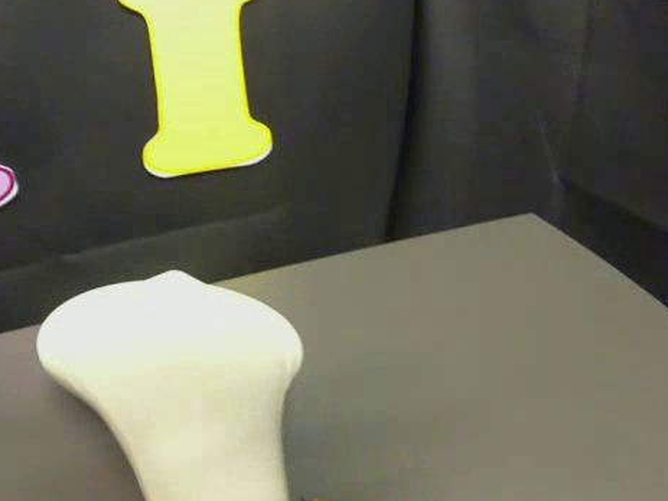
Calculate the distance from the spot at (478,441) to the spot at (55,19). [inches] Roughly is fine. Tell me briefly. Answer: 23 in
Is the spot at (69,260) nearer the camera than the grey table @ (530,410), or is it the reverse? Answer in a sentence. Answer: That's the grey table @ (530,410).
What's the z-distance of the spot at (478,441) from the camera? [inches] Roughly is fine. Tell me briefly. Answer: Around 7 in.
How far does the camera sit from the spot at (55,19)? [inches] Roughly is fine. Tell me briefly. Answer: Somewhere near 16 in.
I want to know how far the grey table @ (530,410) is from the spot at (511,42). [inches] Roughly is fine. Tell me briefly. Answer: Estimated: 26 in.
Is the separation between the spot at (611,292) and the camera under 24 in? (yes/no) Answer: Yes
